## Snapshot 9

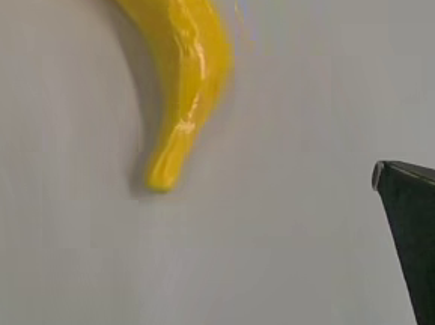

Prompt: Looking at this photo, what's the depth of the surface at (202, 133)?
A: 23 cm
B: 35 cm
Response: A

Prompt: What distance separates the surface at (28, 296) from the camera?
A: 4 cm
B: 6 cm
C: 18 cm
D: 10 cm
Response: C

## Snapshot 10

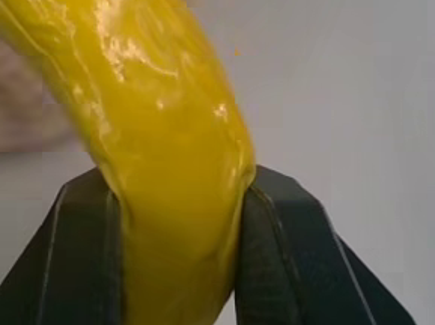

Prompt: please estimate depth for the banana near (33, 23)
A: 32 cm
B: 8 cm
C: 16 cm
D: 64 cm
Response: B

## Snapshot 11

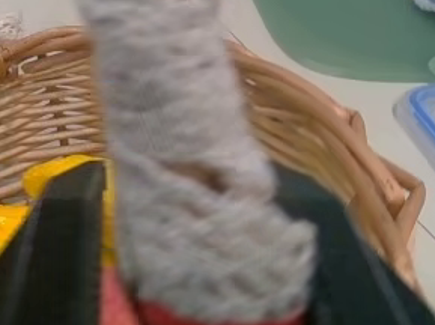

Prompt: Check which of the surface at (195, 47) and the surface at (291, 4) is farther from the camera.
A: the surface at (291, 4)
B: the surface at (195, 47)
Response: A

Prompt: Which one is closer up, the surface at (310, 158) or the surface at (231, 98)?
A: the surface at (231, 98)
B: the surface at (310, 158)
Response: A

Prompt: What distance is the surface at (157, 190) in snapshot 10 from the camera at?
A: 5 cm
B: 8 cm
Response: B

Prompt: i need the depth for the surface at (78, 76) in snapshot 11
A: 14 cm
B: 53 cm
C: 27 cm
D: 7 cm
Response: C

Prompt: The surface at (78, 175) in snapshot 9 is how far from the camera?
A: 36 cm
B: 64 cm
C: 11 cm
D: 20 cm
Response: D

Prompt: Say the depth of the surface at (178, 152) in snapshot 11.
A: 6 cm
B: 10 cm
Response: A

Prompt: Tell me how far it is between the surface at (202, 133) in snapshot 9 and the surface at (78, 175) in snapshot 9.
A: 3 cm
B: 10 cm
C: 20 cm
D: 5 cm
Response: D

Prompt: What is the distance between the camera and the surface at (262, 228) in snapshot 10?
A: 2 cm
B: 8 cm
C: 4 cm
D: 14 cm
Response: B

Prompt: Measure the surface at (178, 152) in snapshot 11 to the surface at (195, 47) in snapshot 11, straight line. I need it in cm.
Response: 1 cm

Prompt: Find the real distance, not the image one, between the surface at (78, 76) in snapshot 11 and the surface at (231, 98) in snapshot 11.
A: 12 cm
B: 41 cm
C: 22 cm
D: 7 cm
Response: C

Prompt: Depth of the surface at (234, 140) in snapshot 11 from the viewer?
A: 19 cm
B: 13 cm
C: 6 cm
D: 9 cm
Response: C

